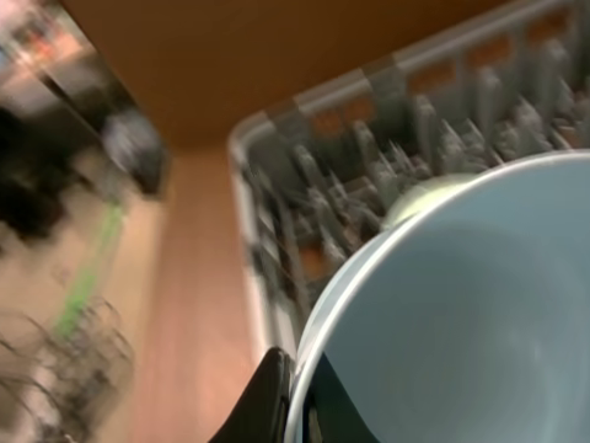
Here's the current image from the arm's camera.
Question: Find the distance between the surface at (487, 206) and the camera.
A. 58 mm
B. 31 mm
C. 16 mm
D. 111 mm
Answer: D

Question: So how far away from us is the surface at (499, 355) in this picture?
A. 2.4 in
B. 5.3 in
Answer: B

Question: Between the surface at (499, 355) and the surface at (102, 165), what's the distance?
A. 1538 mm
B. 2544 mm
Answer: B

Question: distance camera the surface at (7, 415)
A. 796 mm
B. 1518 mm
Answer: B

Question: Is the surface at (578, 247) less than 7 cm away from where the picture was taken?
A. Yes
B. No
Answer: B

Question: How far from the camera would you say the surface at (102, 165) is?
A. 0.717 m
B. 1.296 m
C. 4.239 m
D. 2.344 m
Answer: D

